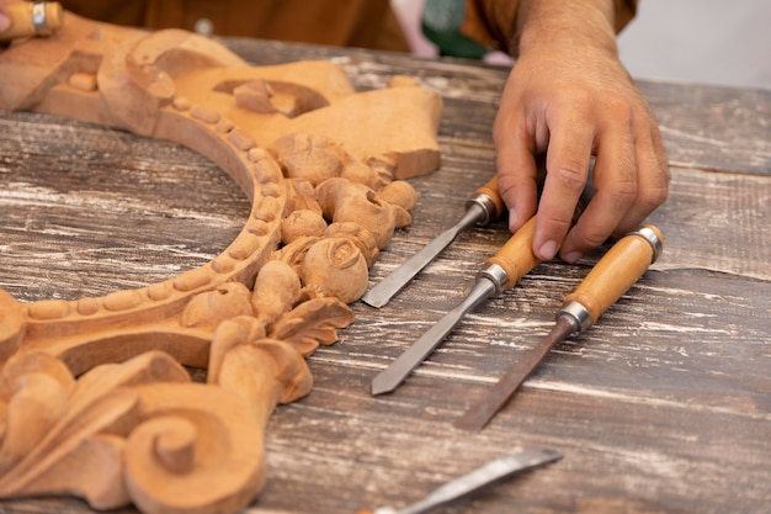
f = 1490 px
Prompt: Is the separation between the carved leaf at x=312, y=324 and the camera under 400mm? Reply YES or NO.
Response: NO

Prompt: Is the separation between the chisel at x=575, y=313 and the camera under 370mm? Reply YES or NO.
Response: NO

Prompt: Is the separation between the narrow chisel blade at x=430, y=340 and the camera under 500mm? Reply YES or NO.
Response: NO

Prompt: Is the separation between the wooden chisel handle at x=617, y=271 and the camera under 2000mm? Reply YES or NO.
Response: YES

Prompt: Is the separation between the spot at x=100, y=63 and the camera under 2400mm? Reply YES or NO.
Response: YES

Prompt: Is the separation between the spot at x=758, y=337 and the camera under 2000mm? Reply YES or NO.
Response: YES

